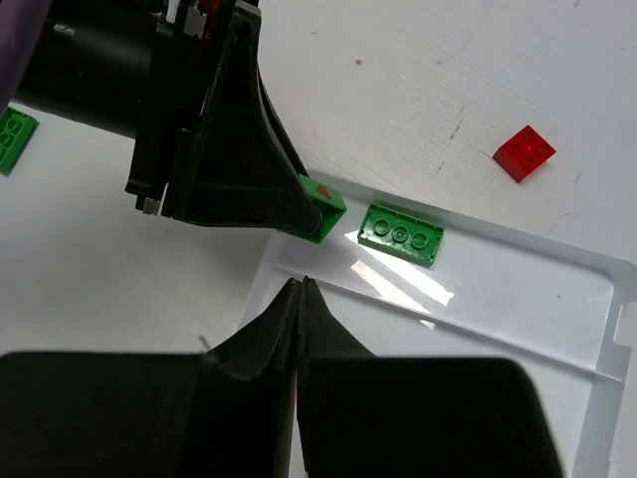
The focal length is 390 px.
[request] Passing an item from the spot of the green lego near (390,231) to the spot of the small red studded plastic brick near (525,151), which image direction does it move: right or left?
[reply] right
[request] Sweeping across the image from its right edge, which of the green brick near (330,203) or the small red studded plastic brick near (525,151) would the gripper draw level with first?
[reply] the small red studded plastic brick
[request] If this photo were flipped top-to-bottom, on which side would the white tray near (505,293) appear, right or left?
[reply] right
